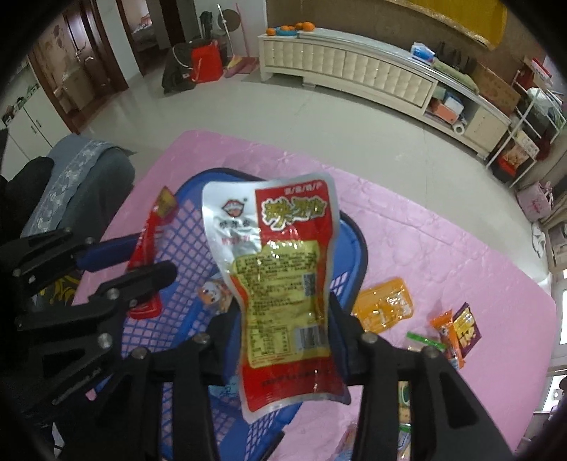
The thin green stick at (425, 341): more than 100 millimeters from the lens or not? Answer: yes
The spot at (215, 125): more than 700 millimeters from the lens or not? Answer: yes
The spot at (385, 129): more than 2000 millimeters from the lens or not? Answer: no
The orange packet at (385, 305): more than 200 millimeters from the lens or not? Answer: yes
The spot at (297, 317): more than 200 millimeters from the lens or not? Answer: no
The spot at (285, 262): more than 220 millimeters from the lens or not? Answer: no
